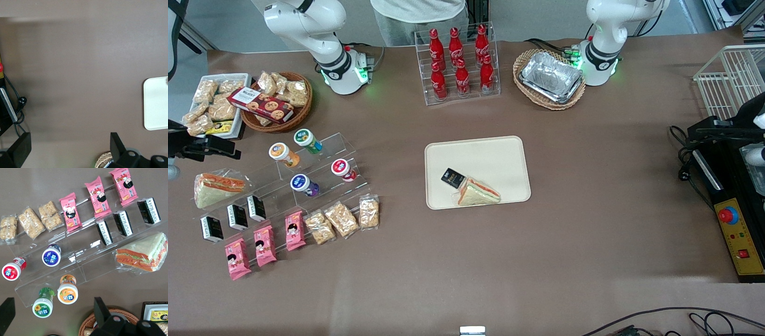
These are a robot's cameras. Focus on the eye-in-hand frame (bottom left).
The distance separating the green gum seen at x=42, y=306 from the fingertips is 23.8 cm.
